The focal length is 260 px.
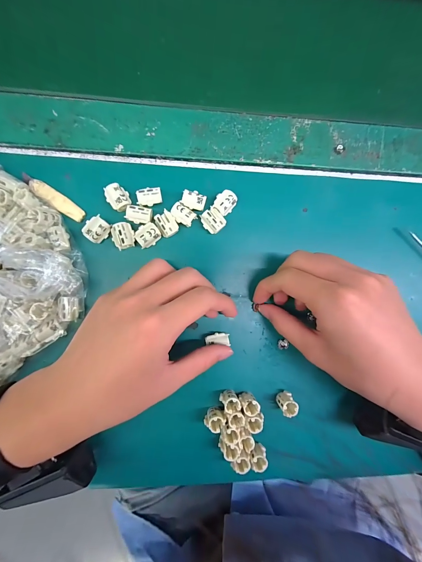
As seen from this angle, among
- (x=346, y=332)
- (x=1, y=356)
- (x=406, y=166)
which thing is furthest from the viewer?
(x=406, y=166)

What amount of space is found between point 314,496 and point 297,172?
44.3cm

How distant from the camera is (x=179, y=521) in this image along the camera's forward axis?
382 millimetres

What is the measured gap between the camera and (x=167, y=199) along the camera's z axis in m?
0.245

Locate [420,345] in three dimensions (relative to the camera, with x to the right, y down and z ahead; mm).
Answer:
(149, 46, 183)

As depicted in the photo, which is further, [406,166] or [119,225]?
[406,166]

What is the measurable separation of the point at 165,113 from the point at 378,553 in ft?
1.572

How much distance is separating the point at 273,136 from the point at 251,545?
1.393ft

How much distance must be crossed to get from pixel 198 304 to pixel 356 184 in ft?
0.703

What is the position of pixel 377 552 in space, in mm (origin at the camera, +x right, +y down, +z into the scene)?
(165, 270, 255)

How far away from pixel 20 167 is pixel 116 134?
91mm

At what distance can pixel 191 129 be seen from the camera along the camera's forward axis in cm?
24.7

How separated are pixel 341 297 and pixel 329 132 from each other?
18.8 centimetres

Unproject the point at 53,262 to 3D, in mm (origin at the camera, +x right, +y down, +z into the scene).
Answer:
(-126, -14, 204)

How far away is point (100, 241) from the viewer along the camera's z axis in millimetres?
234

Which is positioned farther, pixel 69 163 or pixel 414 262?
pixel 414 262

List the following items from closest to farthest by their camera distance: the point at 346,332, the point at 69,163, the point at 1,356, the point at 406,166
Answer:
the point at 346,332
the point at 1,356
the point at 69,163
the point at 406,166

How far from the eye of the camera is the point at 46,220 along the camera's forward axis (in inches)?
8.58

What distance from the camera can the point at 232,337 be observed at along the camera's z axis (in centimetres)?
25.4

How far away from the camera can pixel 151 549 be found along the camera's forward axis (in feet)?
1.230

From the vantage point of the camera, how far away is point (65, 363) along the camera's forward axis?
0.626ft

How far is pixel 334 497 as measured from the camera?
0.382 m
